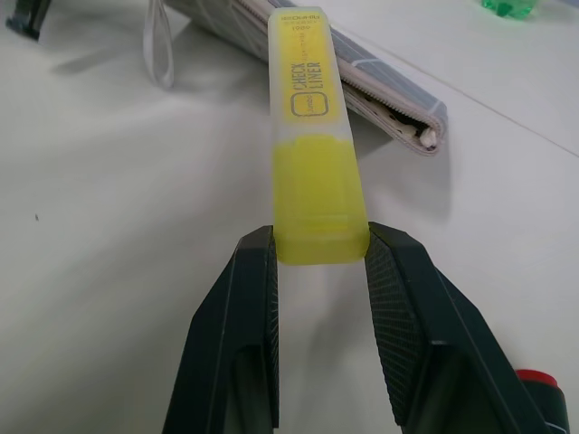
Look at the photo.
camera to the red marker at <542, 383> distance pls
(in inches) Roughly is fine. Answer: Approximately 5 inches
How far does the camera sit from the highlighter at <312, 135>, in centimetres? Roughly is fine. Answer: Approximately 10 centimetres
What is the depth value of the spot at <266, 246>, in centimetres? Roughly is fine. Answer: Approximately 8 centimetres
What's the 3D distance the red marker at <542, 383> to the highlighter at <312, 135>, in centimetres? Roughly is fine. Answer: Approximately 12 centimetres
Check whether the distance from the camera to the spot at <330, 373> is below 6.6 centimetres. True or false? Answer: False
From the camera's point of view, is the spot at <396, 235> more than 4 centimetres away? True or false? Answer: True
